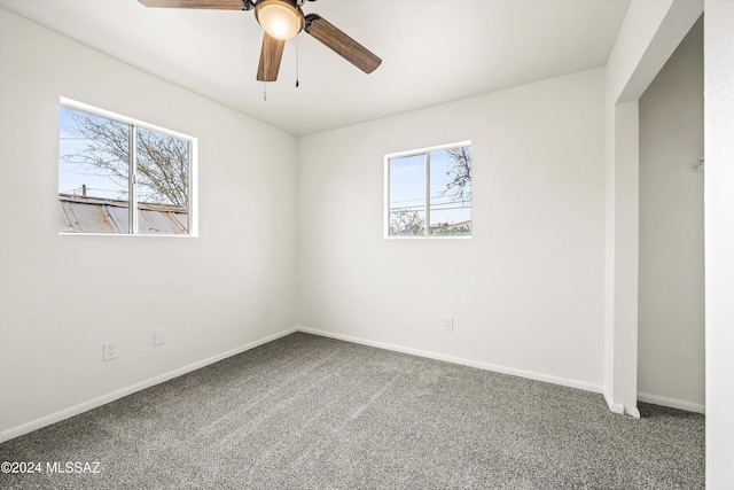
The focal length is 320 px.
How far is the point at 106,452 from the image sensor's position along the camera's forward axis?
176cm

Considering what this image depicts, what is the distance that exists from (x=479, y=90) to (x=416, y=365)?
8.46ft

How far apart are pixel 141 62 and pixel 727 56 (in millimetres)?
3205

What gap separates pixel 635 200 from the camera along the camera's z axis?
6.88 feet

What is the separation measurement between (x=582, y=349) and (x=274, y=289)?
3104 millimetres

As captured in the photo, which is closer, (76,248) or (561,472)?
(561,472)

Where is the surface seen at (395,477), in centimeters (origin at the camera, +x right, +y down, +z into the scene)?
(14, 116, 158)

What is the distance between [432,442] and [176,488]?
134cm

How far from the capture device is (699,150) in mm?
2146

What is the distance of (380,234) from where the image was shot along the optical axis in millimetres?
3533

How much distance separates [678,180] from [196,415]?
144 inches

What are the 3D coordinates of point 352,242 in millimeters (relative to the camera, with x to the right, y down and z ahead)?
(-167, -27, 3707)

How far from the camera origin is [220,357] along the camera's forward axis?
3152mm

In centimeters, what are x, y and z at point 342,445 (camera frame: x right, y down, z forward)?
(-14, 115, 183)

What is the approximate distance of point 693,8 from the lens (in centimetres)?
124

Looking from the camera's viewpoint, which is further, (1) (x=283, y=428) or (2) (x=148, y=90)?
(2) (x=148, y=90)

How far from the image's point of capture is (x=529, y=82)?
8.85 feet

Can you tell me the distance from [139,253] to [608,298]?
3.60 meters

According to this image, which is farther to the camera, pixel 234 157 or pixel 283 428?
pixel 234 157

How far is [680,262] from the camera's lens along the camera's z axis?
222 cm

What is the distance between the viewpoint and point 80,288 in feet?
7.19

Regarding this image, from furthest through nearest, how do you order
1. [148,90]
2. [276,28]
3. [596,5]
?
[148,90]
[596,5]
[276,28]

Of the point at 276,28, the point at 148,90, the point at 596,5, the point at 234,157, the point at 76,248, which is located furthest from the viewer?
the point at 234,157
